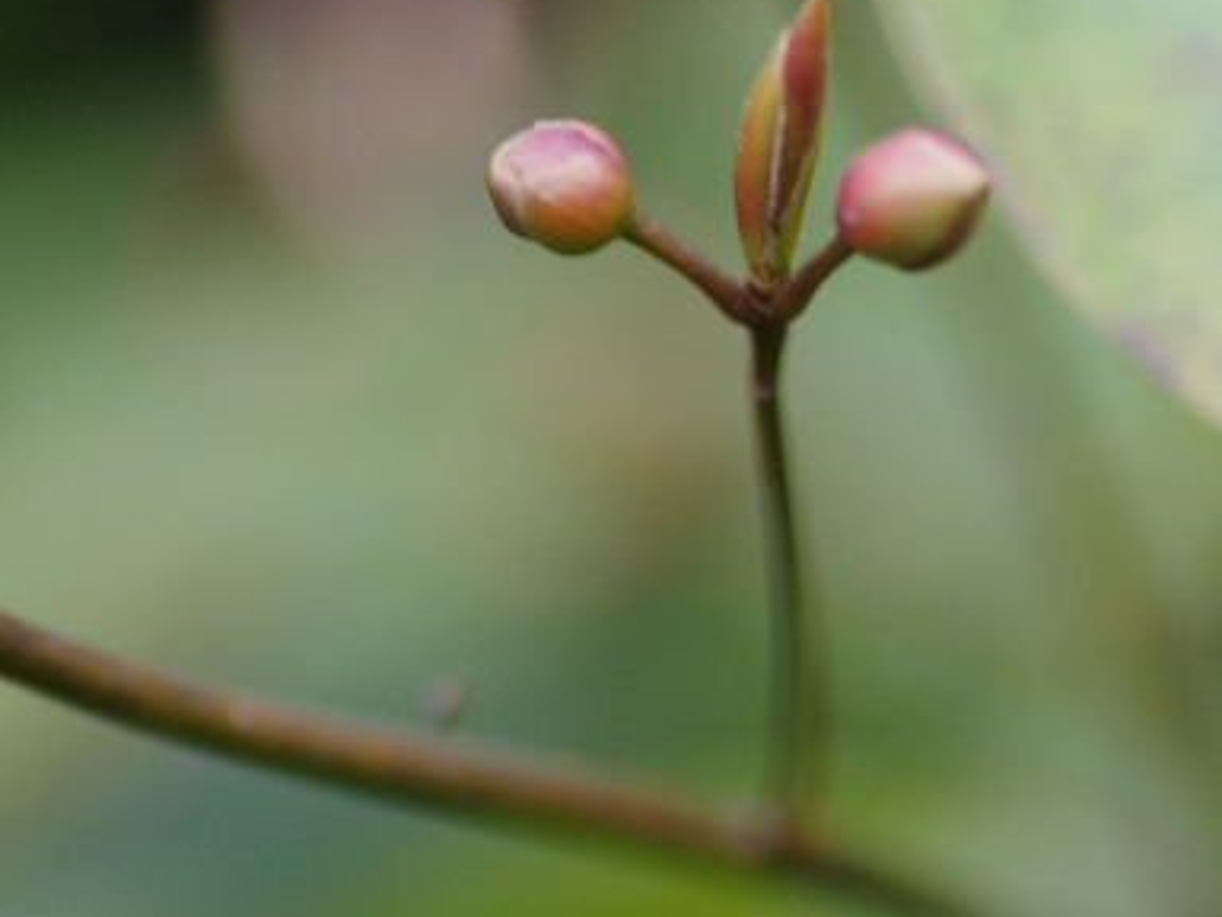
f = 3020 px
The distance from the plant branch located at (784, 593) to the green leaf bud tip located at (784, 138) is 2.3cm.
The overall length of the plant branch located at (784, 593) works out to 1.9cm.
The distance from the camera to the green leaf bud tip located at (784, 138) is 9.6cm.
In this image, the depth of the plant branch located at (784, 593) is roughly 11.2cm.
